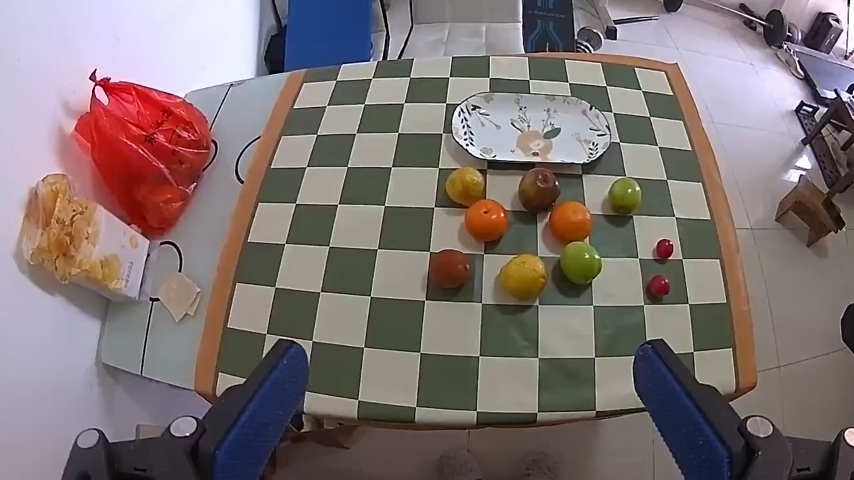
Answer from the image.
<question>In a 1x2 grid whose cells are indexed by increasing x, which cell contains the green apple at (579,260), column 0 or column 1?</question>
<answer>column 1</answer>
<question>The green apple never gets reached by a sideways scan starting at the image centre if the scan goes which way, right or left?</question>
<answer>left</answer>
